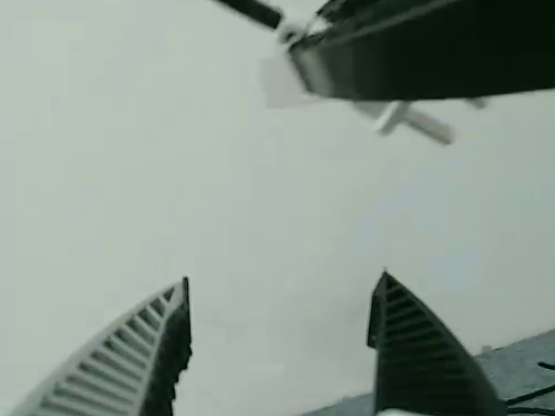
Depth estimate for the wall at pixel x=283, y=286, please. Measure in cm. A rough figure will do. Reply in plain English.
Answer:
Estimated at 55 cm.
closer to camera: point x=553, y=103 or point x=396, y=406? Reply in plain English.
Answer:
The nearer one is point x=396, y=406.
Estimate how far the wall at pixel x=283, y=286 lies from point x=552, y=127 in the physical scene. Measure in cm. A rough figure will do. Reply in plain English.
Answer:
About 38 cm, straight-line.
